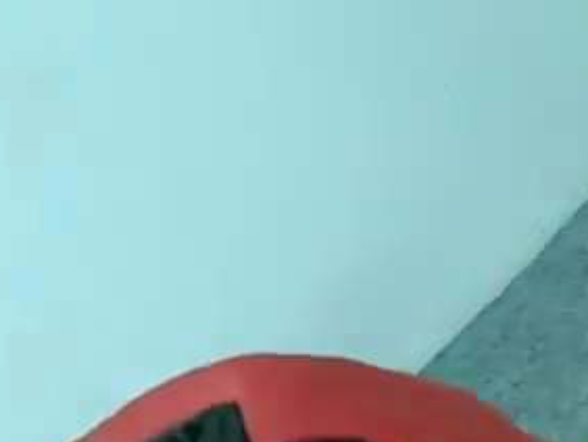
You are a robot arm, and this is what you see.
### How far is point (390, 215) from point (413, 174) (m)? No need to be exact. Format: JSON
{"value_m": 0.03}

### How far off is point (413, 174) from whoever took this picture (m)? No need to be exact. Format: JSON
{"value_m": 0.61}

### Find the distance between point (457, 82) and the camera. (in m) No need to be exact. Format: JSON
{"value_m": 0.61}

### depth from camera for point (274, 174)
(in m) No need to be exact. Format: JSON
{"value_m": 0.58}

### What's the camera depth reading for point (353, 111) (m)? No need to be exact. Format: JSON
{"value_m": 0.59}

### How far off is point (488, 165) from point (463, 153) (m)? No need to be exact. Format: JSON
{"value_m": 0.02}

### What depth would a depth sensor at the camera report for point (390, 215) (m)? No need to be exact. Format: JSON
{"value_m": 0.62}

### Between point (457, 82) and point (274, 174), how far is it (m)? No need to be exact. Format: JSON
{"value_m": 0.13}

